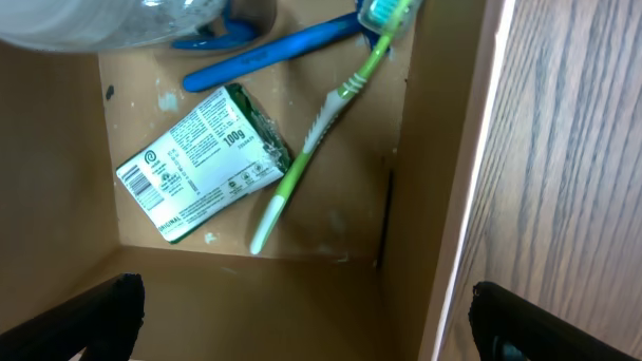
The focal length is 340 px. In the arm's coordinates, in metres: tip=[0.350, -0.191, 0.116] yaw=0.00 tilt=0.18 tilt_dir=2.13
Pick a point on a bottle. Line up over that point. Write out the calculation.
Bottle: pixel (54, 16)
Spot straight below the gripper: (322, 166)
Error right in the image ≈ -0.060 m
Error up in the image ≈ 0.071 m
Image right, in the arm's axes = (cos(yaw), sin(yaw)) = (cos(0.00), sin(0.00)) = (1.000, 0.000)
Image up, in the arm's axes = (-sin(yaw), cos(yaw)) = (0.000, 1.000)
Move = error right · image right + error up · image up = -0.060 · (1.000, 0.000) + 0.071 · (0.000, 1.000) = (-0.060, 0.071) m
Goal = tip + move = (0.350, -0.191) + (-0.060, 0.071) = (0.290, -0.120) m
Length of the move = √((-0.060)² + 0.071²) = 0.093 m
Lined up before moving (within 0.02 m)? 0.093 ≥ 0.02, so no
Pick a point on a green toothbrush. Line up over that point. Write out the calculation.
Green toothbrush: pixel (384, 14)
Spot straight below the gripper: (322, 166)
Error right in the image ≈ 0.028 m
Error up in the image ≈ 0.083 m
Image right, in the arm's axes = (cos(yaw), sin(yaw)) = (cos(0.00), sin(0.00)) = (1.000, 0.000)
Image up, in the arm's axes = (-sin(yaw), cos(yaw)) = (0.000, 1.000)
Move = error right · image right + error up · image up = 0.028 · (1.000, 0.000) + 0.083 · (0.000, 1.000) = (0.028, 0.083) m
Goal = tip + move = (0.350, -0.191) + (0.028, 0.083) = (0.378, -0.108) m
Length of the move = √(0.028² + 0.083²) = 0.088 m
Lined up before moving (within 0.02 m)? 0.088 ≥ 0.02, so no
